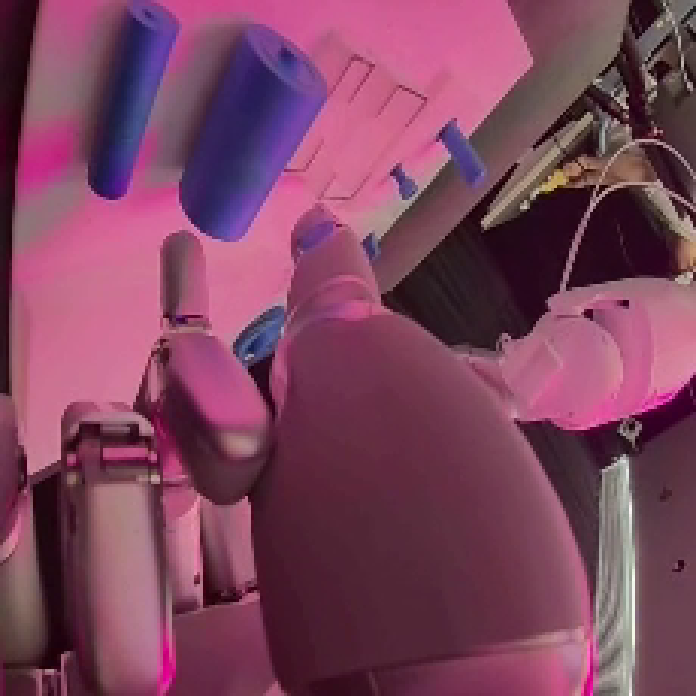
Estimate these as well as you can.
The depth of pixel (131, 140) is 3.8 inches.
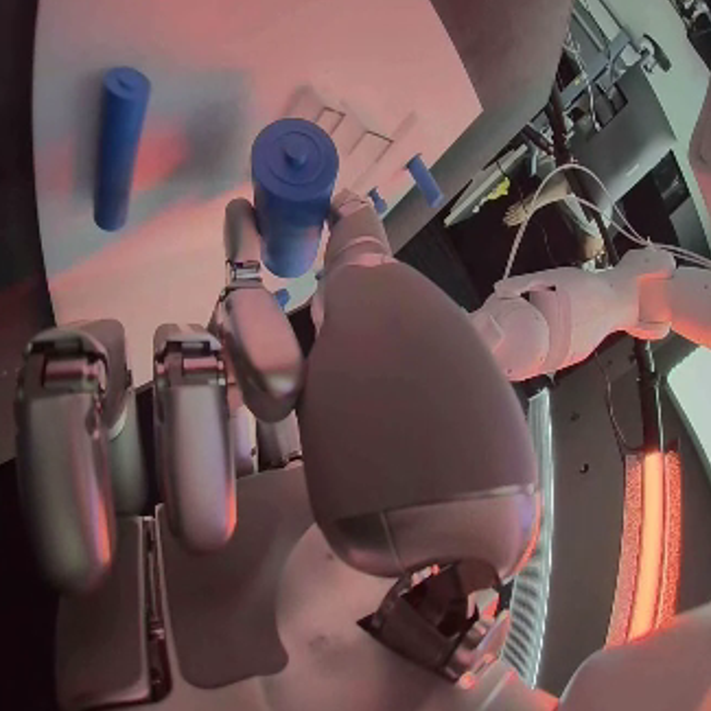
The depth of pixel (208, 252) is 6.7 inches.
